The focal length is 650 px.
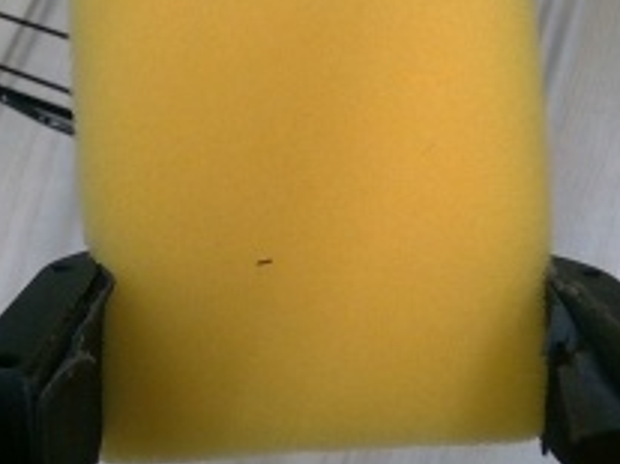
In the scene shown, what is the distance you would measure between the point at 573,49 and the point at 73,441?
0.759 ft

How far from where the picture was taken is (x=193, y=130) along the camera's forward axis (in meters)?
0.09

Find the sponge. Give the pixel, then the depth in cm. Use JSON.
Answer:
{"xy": [310, 175], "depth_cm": 9.3}

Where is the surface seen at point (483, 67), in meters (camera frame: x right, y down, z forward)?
(0.024, -0.023, 0.095)

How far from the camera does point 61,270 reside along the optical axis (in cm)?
9.2

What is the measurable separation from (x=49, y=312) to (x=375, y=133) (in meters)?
0.05

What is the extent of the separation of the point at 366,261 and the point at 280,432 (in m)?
0.03

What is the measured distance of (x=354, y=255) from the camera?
9.3 centimetres

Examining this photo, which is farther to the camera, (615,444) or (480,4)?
(480,4)

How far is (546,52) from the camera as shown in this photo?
0.25 metres

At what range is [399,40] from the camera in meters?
0.10

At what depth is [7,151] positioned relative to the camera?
248mm

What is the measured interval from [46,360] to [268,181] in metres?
0.04

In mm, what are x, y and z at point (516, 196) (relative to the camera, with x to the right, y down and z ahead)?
(29, -5, 95)

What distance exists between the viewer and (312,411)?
92 millimetres

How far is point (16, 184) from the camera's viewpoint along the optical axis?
0.24m
